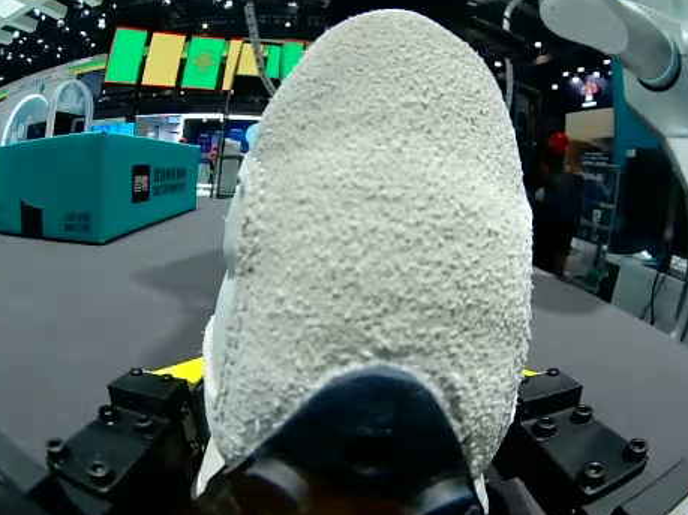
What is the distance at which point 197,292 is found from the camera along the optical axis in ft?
0.76

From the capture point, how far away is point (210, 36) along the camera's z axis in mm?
4165

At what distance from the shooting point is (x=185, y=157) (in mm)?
548

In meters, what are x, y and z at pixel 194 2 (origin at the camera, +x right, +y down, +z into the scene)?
(-2.697, -4.384, 3.706)

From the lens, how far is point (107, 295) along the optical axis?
7.72 inches

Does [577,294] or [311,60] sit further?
[577,294]

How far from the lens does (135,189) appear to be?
38.0 centimetres

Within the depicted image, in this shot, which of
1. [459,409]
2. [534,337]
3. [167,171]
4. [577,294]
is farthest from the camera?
[167,171]

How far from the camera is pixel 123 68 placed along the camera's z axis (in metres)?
3.85

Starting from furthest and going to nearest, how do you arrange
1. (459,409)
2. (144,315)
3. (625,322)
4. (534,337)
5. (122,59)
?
(122,59), (625,322), (534,337), (144,315), (459,409)

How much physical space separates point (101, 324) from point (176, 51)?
19.749ft

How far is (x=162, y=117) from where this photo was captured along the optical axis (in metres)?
4.46

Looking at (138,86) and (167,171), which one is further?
(138,86)

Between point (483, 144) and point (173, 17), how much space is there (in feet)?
20.88

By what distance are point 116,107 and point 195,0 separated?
2.35m

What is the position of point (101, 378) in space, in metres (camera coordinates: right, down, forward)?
(-0.119, 0.060, 0.113)

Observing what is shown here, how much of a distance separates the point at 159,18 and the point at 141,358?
20.910 ft

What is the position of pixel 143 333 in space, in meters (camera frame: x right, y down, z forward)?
(-0.122, 0.047, 0.161)

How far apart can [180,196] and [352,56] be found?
0.59 metres

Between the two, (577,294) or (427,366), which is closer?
(427,366)

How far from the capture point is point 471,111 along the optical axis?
5.8 centimetres

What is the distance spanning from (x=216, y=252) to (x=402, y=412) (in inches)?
13.52

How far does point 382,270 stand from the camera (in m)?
0.05
